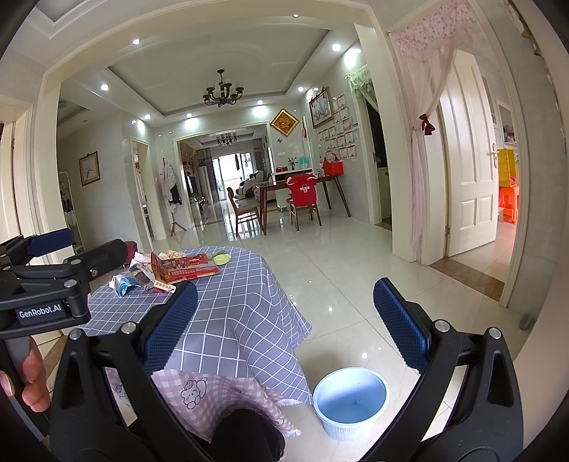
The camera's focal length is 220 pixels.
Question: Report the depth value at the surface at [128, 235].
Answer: 278.9 cm

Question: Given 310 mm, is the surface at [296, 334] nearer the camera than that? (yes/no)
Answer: No

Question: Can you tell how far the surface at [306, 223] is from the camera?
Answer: 347.7 cm

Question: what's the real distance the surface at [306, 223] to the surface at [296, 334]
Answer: 284.0 cm

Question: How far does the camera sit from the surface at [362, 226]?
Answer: 284.5 cm

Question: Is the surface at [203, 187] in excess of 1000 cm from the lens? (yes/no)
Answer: No

